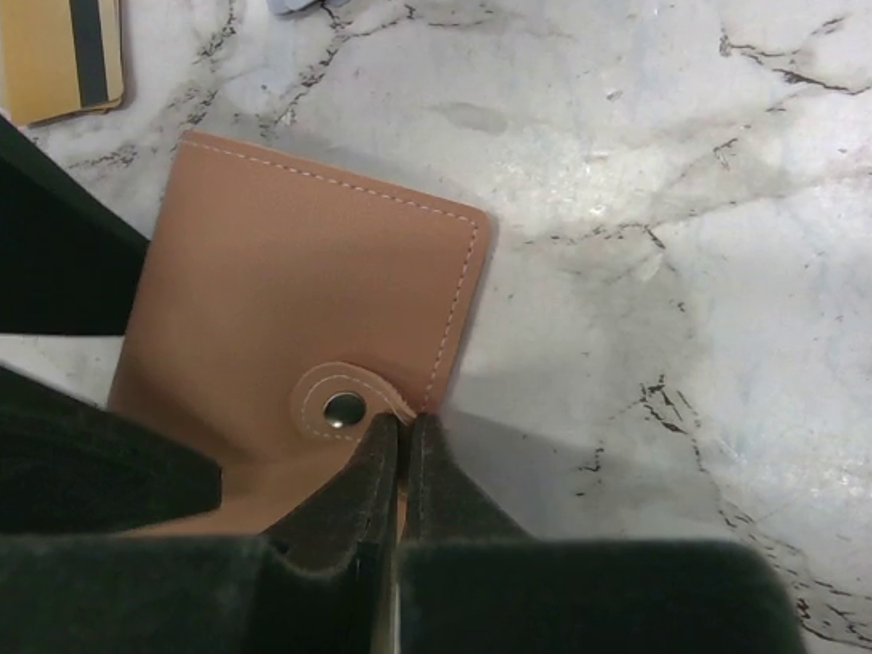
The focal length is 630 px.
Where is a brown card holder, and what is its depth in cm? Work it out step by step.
Location: (303, 284)
Opposite edges: (130, 320), (437, 408)
Span in pixels = √((437 - 130)² + (408 - 320)²) = 319 px
Physical span ≈ 7.5 cm
Depth = focal length × physical span / span in pixels = 630 × 7.5 / 319 = 14.8 cm
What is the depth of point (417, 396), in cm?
15.0
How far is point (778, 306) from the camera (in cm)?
12.3
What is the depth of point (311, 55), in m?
0.162
